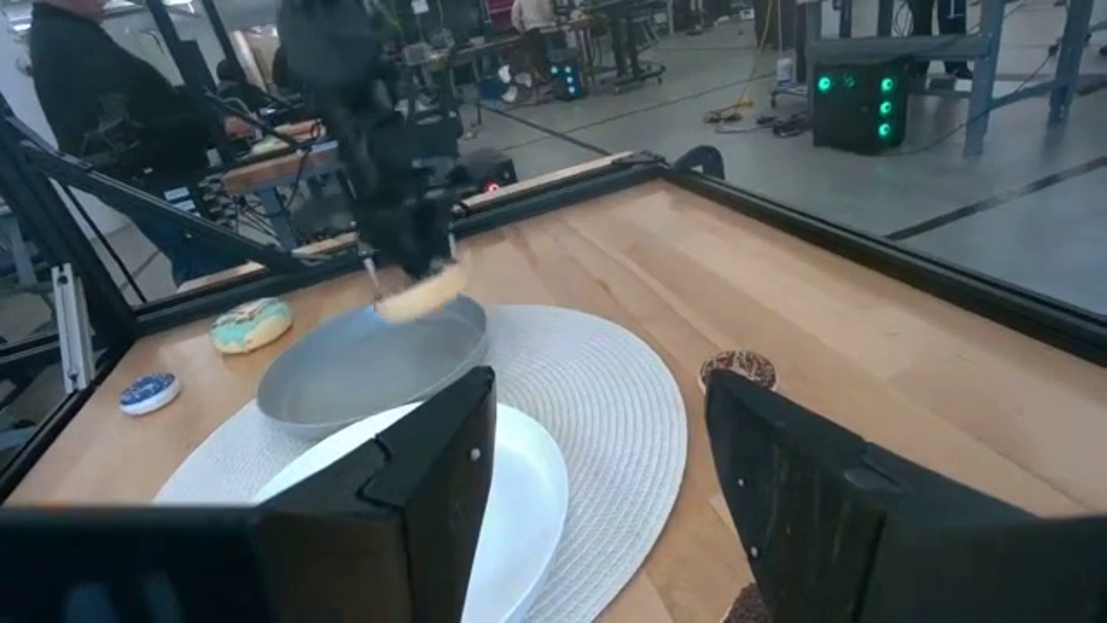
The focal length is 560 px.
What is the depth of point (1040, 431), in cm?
28.8
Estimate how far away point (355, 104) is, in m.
0.407
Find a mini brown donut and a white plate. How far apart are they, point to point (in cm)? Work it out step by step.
Mini brown donut: pixel (751, 360), depth ≈ 36.8 cm
White plate: pixel (528, 495), depth ≈ 30.9 cm
Gap in the image plane ≈ 15.9 cm
Depth gap = 36.8 - 30.9 = 5.9 cm
Straight-line distance = sqrt(gap in the image plane^2 + depth gap^2) = sqrt(15.9^2 + 5.9^2) = 17.0 cm
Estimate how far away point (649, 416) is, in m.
0.359
